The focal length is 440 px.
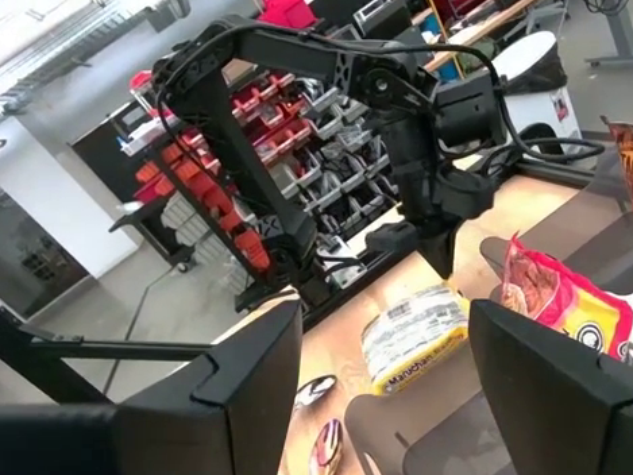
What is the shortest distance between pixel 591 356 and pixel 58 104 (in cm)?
556.3

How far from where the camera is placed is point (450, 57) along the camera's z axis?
2.092 meters

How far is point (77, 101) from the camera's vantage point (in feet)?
15.535

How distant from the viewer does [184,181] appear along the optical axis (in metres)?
2.512

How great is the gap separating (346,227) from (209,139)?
71.57 inches

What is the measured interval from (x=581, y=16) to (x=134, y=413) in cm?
481.8

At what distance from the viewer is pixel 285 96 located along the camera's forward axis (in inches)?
85.76

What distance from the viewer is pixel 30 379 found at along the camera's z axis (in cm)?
60.2

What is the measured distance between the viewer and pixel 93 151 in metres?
4.362

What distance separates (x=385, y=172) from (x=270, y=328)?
2.318 m

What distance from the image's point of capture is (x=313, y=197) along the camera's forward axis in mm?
2306

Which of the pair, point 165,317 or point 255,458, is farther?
point 165,317

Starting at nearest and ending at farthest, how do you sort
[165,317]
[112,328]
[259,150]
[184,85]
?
[184,85] < [259,150] < [165,317] < [112,328]

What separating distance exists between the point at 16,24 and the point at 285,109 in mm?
3097

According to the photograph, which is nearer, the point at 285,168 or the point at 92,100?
the point at 285,168

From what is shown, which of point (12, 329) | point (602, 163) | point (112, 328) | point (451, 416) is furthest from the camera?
point (112, 328)

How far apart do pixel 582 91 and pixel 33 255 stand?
548.7 centimetres

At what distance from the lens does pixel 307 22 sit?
2103 mm

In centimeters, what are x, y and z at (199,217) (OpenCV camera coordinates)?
(-71.0, -11.9, 270.2)

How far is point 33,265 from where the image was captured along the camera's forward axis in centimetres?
501.4

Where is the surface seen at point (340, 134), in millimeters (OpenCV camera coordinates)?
(128, -531, 2246)

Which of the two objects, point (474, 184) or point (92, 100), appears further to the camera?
point (92, 100)

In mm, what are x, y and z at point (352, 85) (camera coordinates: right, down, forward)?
(39, -158, 455)
